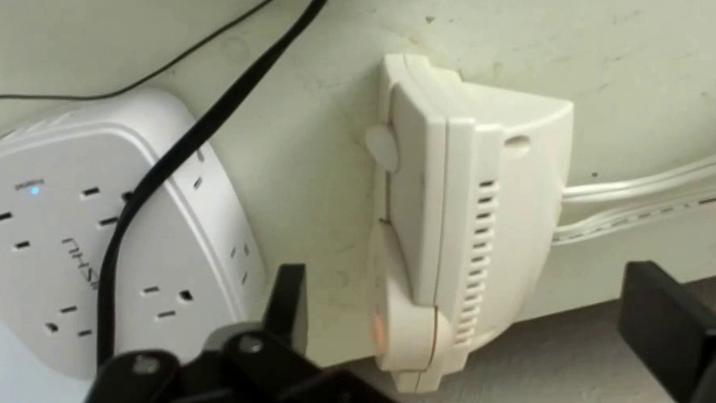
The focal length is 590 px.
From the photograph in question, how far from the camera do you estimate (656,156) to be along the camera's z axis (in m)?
0.232

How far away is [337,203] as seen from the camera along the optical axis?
0.828ft

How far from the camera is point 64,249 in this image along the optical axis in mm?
222

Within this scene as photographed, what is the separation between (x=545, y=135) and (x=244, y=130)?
117mm

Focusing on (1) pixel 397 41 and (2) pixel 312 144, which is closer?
(1) pixel 397 41

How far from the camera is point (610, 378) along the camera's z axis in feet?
0.934

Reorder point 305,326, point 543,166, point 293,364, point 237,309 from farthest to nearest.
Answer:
point 237,309
point 543,166
point 305,326
point 293,364

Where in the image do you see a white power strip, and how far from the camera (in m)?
(41, 256), 0.224 m

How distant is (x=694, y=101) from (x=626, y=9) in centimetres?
4.6

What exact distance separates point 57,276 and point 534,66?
19.9 centimetres

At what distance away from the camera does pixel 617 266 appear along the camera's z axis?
25.8cm

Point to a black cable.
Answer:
(226,104)

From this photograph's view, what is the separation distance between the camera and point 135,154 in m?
0.201

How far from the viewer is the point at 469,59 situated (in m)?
0.217

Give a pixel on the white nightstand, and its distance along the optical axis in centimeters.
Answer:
[642, 30], 20.8 centimeters

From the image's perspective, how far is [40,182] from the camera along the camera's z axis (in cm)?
20.8

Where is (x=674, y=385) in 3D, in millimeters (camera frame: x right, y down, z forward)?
(72, 42, 133)

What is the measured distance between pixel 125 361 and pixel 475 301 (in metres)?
0.121

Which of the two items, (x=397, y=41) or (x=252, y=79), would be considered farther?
(x=397, y=41)

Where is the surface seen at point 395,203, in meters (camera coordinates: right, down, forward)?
(0.012, 0.001, 0.198)
